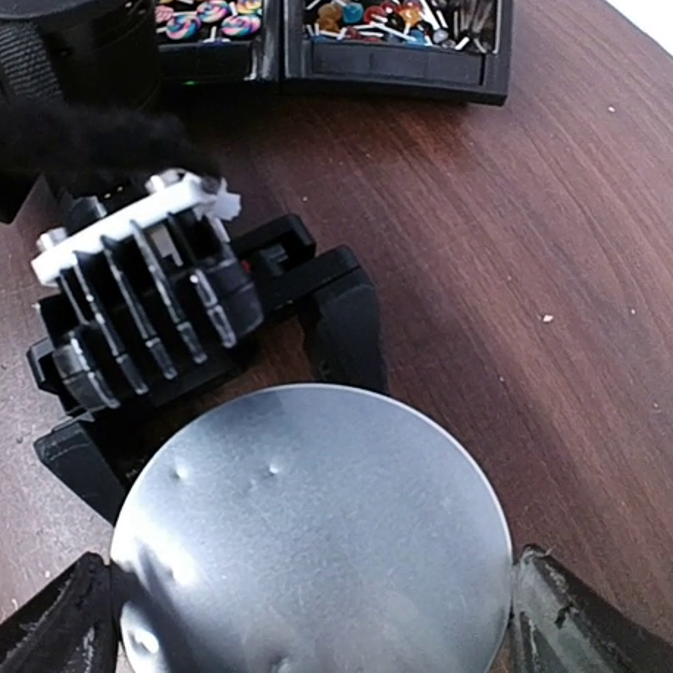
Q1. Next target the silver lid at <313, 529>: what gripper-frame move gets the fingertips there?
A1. Right: 0.0 centimetres / up: 1.2 centimetres / forward: 0.4 centimetres

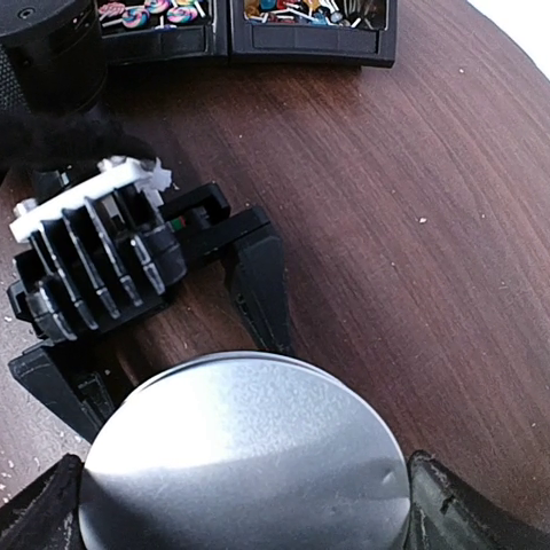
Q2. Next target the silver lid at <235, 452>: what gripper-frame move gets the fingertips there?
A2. Left: 0.2 centimetres / up: 1.9 centimetres / back: 0.5 centimetres

